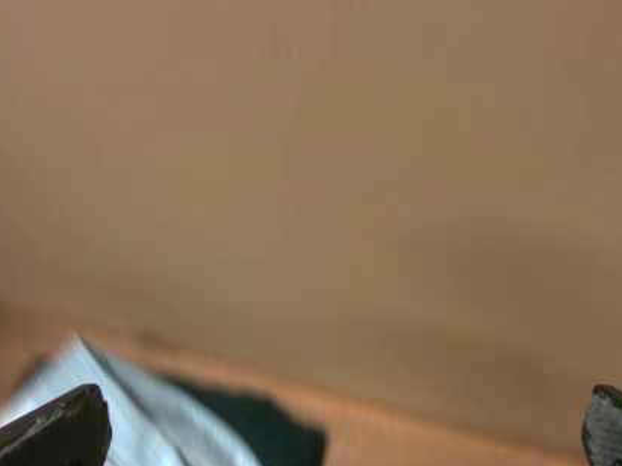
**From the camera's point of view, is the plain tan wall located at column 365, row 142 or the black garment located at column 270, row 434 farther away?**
black garment

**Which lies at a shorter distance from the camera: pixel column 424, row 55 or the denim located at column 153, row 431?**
pixel column 424, row 55

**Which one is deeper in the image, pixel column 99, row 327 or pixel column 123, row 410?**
pixel column 99, row 327

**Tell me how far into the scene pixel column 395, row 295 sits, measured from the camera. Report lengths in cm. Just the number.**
33.6

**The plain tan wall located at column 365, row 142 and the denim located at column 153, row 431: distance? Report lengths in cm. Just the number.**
27.8

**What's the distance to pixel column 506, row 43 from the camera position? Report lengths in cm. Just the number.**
20.0

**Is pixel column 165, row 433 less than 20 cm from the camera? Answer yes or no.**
no

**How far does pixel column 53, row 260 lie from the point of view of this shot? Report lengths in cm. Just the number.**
42.4

